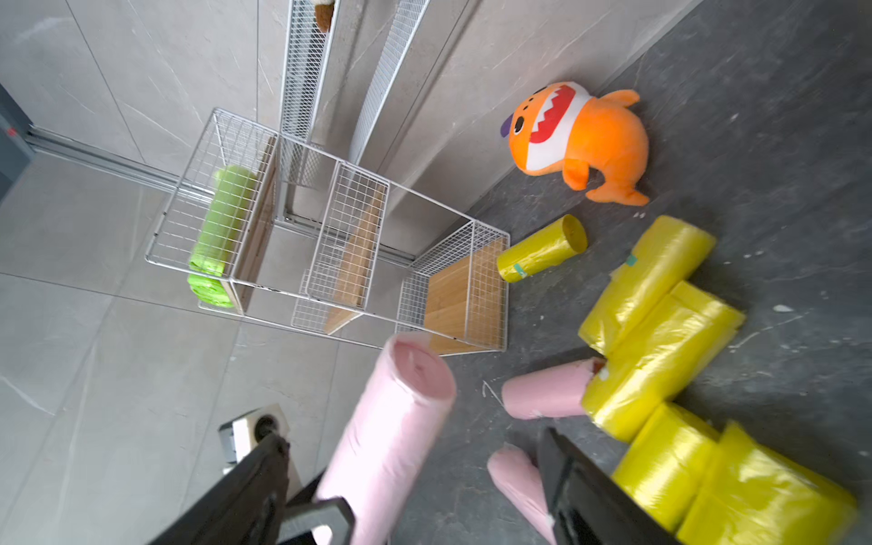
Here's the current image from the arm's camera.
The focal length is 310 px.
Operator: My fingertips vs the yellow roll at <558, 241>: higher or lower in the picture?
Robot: lower
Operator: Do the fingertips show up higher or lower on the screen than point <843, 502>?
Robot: higher
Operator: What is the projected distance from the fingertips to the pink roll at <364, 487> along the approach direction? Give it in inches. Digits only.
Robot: 1.4
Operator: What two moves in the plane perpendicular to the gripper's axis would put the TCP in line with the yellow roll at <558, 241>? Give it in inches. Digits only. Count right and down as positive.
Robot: 7.0, 2.2
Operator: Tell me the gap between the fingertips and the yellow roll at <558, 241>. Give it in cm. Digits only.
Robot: 36.5
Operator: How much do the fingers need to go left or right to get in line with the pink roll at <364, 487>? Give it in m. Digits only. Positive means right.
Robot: -0.030
